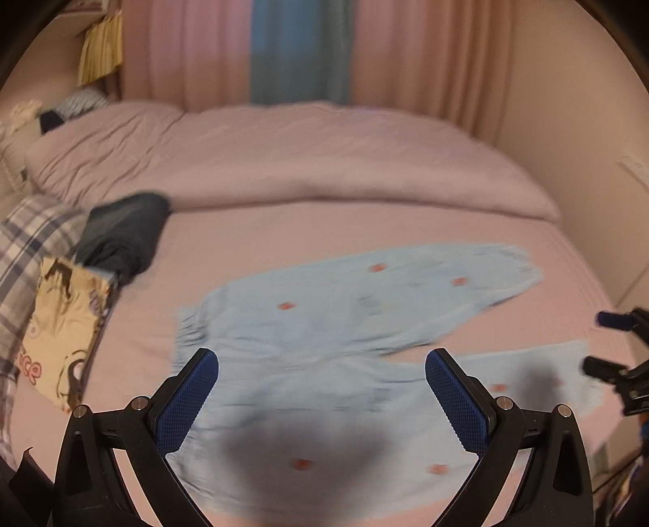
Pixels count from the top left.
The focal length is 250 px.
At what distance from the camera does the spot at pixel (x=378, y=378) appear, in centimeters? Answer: 26.2cm
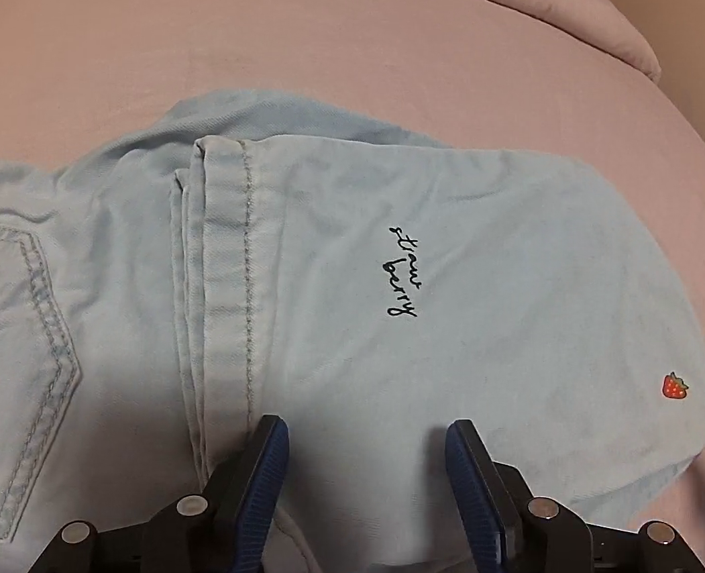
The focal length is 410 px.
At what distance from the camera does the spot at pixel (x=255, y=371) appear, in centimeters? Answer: 10.9cm
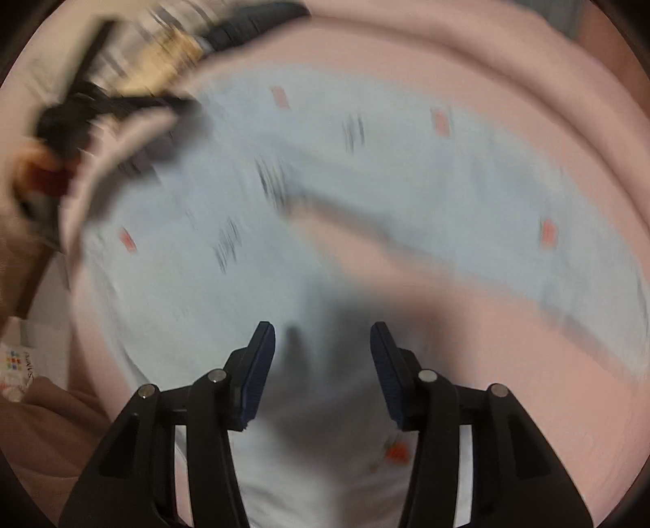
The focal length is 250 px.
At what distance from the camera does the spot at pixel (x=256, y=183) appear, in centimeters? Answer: 18.7cm
